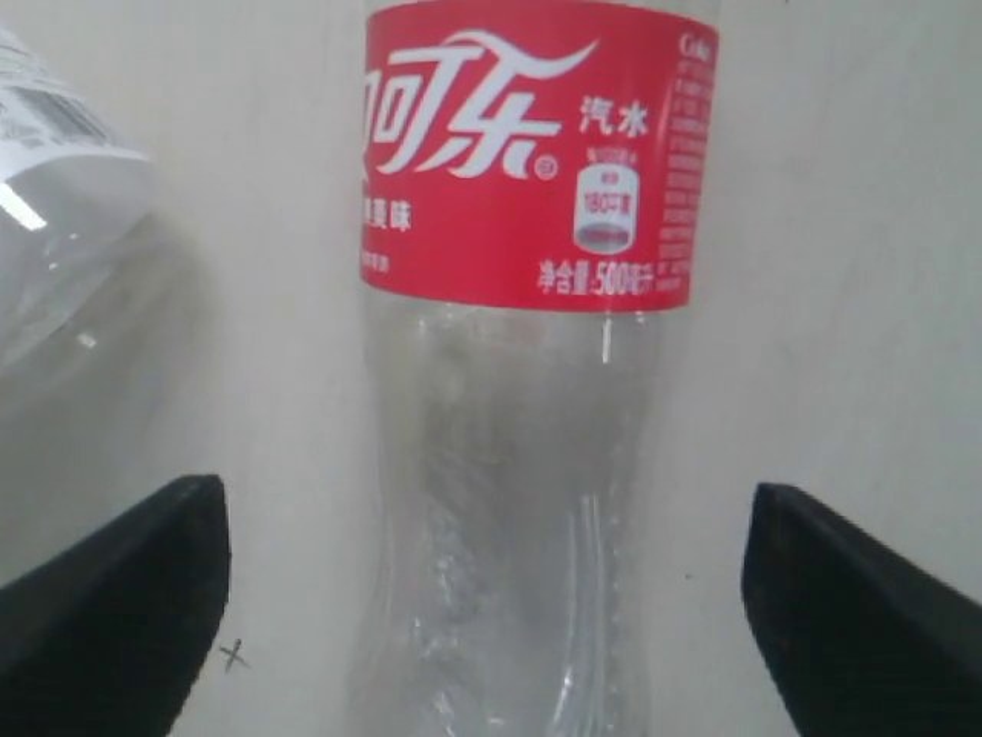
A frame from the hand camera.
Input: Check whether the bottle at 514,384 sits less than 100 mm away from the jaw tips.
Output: Yes.
